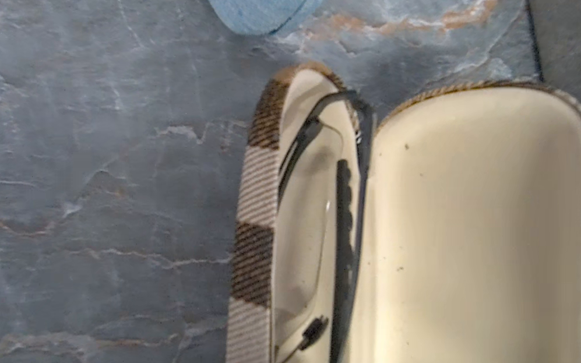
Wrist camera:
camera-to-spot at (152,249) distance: 123 millimetres
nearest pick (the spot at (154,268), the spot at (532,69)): The spot at (154,268)
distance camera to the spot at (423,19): 158 millimetres
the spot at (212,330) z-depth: 129 millimetres
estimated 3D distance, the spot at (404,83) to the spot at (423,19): 24 millimetres
